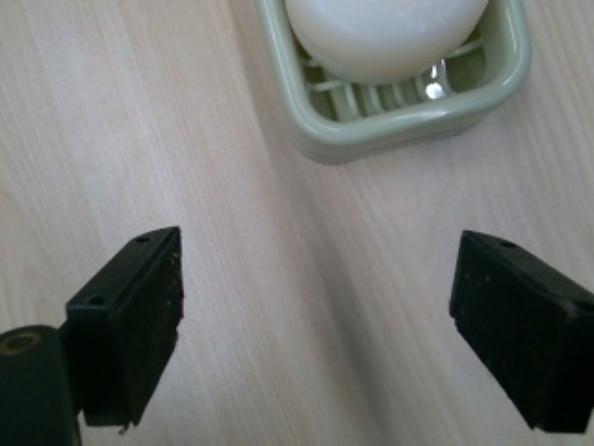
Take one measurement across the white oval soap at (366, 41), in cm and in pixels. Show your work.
True size ~ 5.0 cm
Endpoints: (301, 41), (463, 41)
Apparent size = 463 - 301 = 162 px
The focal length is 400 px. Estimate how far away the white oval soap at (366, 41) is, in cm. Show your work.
Depth = focal length * true size / apparent size = 400 * 5.0 / 162 = 12.3 cm
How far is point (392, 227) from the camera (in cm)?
16.8
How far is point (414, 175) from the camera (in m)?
0.17
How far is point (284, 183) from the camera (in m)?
0.17
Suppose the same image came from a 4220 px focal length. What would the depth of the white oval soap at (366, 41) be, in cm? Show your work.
Depth = focal length * true size / apparent size = 4220 * 5.0 / 162 = 130.2 cm
